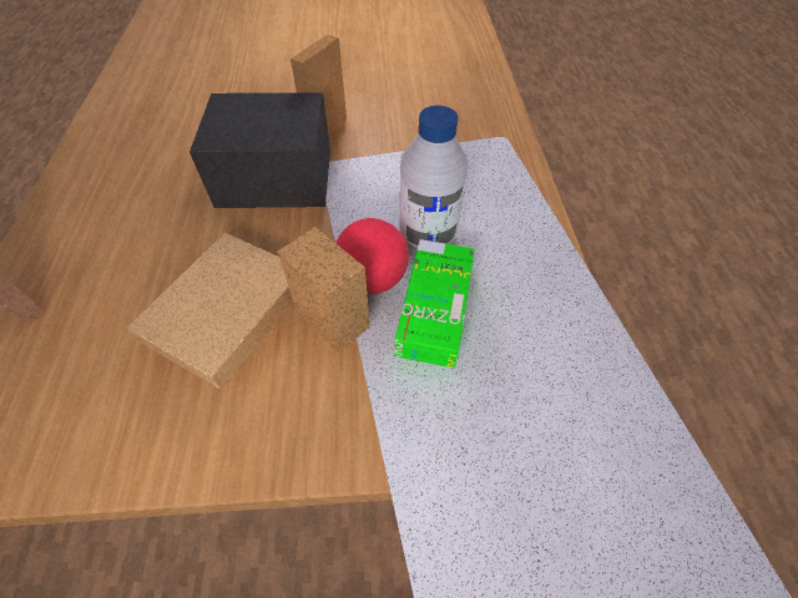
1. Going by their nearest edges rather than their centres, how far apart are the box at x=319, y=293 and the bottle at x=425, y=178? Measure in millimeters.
85
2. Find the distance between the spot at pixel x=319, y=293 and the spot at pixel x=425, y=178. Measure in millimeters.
128
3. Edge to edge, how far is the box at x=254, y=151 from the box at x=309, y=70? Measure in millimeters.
4
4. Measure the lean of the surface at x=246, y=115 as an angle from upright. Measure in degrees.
90
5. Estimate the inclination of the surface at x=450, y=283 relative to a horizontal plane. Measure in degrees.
0
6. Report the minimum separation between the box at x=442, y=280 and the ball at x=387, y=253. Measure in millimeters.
5
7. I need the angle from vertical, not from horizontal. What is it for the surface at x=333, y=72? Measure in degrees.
0
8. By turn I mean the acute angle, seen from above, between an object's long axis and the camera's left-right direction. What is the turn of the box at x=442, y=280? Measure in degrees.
78
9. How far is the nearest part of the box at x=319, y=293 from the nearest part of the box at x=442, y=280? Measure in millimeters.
27
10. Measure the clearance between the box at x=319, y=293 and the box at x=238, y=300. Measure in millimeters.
10
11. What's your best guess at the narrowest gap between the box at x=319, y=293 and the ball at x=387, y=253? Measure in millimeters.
5
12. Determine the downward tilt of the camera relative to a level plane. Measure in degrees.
55
